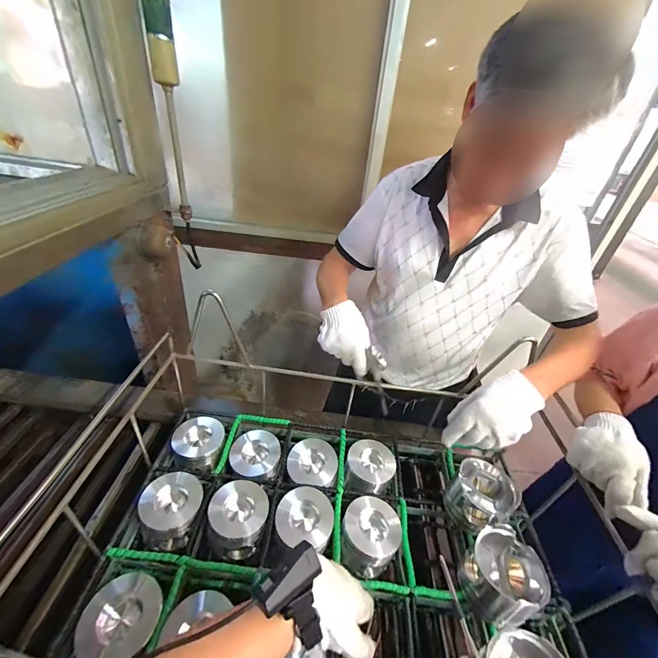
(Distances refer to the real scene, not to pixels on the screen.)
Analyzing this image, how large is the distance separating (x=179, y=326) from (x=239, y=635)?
78.7 centimetres

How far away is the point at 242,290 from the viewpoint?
1188 millimetres

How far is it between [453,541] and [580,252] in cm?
65.0

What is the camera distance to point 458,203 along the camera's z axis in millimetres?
649

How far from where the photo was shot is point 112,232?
0.636 meters

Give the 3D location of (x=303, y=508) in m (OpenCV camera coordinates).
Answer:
(-0.051, 0.352, 0.631)

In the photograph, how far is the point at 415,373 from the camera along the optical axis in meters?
0.769

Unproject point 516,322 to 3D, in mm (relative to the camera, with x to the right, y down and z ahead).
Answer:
(710, -26, 1217)

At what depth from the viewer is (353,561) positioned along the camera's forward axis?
2.031 feet

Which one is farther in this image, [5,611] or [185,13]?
[185,13]

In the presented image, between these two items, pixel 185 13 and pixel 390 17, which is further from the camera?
pixel 185 13

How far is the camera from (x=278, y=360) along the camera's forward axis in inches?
53.42

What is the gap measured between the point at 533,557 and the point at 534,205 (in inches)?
24.08

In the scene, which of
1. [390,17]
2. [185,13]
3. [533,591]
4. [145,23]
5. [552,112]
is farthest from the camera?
[185,13]

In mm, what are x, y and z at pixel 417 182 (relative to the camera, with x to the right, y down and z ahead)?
(188, -313, 684)

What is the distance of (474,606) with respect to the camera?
543mm

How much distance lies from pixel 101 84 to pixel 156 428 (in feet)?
2.449

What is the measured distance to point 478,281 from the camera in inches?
26.35

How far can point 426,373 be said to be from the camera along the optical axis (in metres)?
0.761

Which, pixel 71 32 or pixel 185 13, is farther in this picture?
pixel 185 13

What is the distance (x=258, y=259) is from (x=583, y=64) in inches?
37.22

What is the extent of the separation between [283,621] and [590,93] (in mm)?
713

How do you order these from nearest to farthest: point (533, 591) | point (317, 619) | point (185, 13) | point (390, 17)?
point (317, 619), point (533, 591), point (390, 17), point (185, 13)
